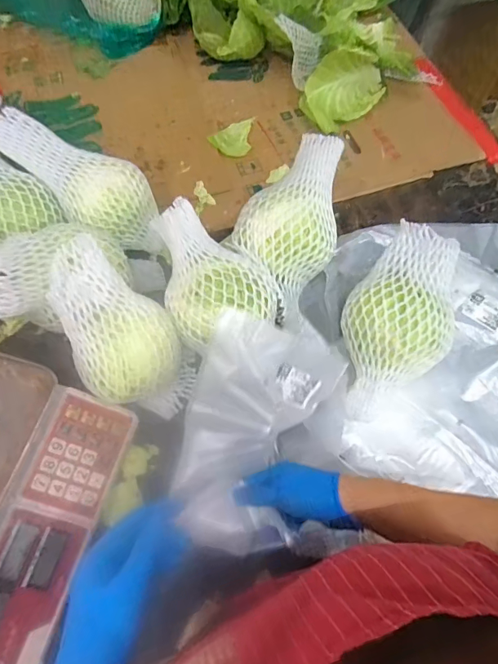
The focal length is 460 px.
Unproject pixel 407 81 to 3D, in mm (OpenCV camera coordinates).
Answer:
(304, -481, 874)

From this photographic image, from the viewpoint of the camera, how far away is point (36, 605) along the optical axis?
1.592 feet

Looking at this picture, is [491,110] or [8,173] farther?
[491,110]

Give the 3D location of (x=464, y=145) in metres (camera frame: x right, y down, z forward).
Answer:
(0.394, -0.340, 0.832)

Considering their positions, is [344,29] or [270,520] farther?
[344,29]

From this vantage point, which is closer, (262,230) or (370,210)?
(262,230)

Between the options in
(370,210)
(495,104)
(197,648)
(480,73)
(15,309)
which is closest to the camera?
(197,648)

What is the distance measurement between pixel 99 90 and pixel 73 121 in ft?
0.27

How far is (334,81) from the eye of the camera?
0.84 m

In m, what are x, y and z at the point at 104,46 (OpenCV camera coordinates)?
(-0.277, -0.547, 0.871)

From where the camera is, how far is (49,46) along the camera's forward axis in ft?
2.93

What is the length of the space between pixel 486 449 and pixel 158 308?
0.47 meters

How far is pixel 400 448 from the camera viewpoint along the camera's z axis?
0.60 m

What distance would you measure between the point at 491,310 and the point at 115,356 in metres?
0.54

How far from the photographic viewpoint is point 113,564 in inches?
13.97

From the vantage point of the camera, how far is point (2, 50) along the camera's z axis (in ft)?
2.93

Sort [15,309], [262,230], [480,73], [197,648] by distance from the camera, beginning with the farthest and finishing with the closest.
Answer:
[480,73] → [262,230] → [15,309] → [197,648]

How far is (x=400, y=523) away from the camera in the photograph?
42.6 centimetres

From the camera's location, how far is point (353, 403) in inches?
22.77

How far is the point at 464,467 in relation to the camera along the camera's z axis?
0.59m

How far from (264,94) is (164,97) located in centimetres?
19.1

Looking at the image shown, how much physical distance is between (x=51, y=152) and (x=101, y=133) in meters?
0.20

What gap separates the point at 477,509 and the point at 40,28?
3.637 ft
